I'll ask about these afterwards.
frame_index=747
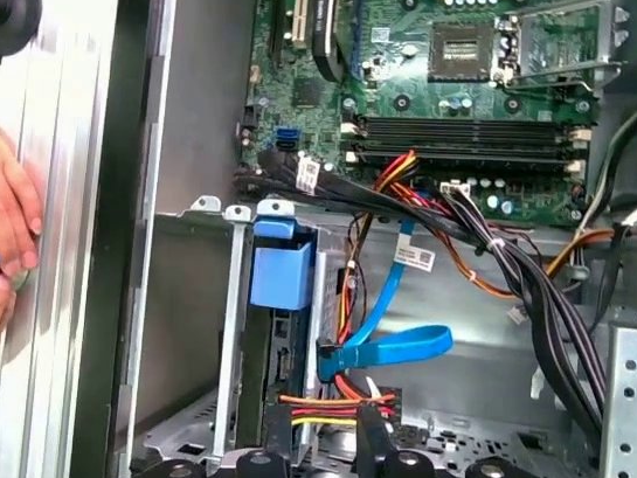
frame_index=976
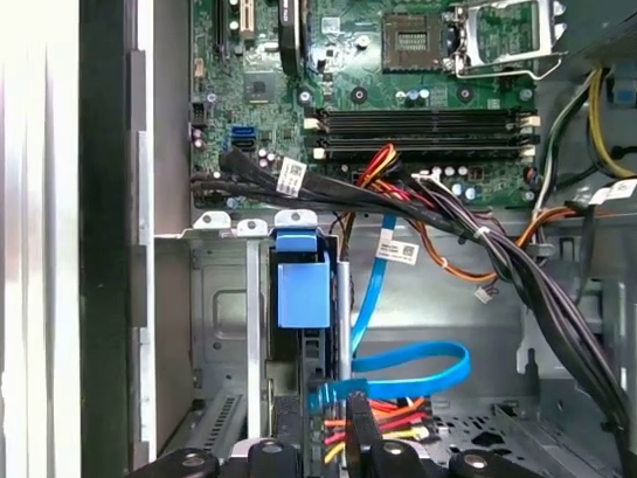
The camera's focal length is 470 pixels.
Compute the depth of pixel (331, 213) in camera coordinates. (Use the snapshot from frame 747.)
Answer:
35 cm
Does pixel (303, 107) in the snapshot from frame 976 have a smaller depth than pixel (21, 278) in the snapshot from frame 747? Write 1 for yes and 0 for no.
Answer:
1
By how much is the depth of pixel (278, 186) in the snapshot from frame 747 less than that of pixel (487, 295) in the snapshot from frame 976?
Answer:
5 cm
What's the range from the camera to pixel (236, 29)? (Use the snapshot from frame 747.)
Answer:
34 cm
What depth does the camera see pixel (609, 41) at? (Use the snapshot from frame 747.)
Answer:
29 cm
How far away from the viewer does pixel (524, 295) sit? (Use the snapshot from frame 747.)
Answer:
25 cm
